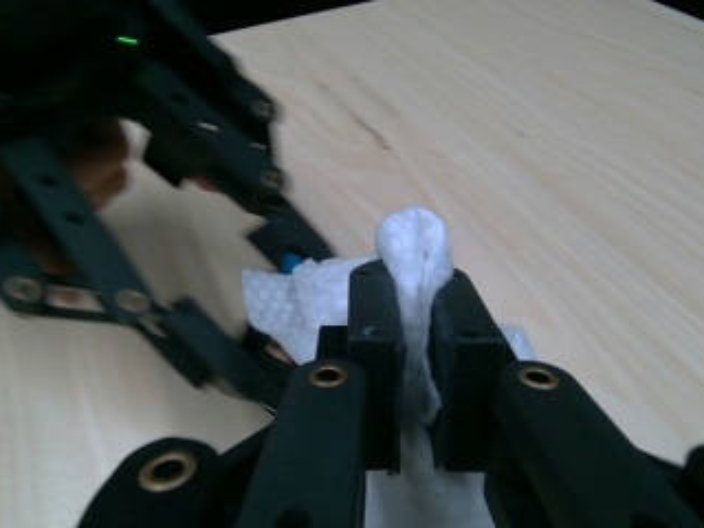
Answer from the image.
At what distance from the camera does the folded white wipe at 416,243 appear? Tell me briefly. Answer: It's about 9.4 centimetres away.
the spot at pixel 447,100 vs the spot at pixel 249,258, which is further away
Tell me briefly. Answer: Farther: the spot at pixel 447,100
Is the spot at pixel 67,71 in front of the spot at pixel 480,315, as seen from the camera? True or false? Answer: False.
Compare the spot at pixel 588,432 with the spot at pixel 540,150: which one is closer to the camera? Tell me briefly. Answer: I'd say the spot at pixel 588,432.
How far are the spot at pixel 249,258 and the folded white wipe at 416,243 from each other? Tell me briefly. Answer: Around 14.6 centimetres.
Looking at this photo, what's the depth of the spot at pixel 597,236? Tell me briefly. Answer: 23.5 centimetres from the camera.
